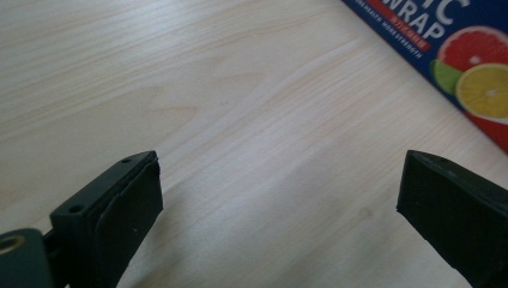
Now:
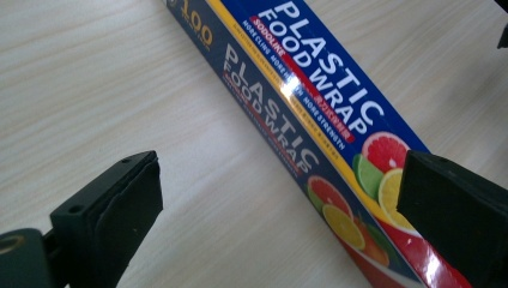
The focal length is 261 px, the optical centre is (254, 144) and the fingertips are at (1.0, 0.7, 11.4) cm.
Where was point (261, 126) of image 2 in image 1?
[376, 13]
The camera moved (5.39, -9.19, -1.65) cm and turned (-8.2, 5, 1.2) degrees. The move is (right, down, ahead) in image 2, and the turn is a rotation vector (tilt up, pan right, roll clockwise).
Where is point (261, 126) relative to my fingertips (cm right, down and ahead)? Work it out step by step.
In image 1: (376, 13)
Lens distortion: small
With the camera's turn undone = (376, 13) rotated by (8.2, -5, -1.2) degrees = (355, -34)
Shift in y = -34 - 126 = -160 px
Pixels from centre = -34 - 144 = -178 px
Depth = (focal length * move down - pixels from centre * move ahead) / shift = (261 * (-9.19) - (-178) * (-1.65)) / (-160) = (-2398.59 - 293.7) / (-160) = -2692.29 / (-160) = 16.8 cm
Right of the camera = (x - centre x) * depth / focal length = (261 - 254) * 16.8 / 261 = 0.5 cm
Down from the camera = (y - centre y) * depth / focal length = (126 - 144) * 16.8 / 261 = -1.2 cm
Offset = (right, down, depth) - fingertips = (0.5, -1.2, 16.8) - (1.0, 0.7, 11.4) = (-0.5, -1.9, 5.4) cm
Would the fingertips close on that exact spot? no
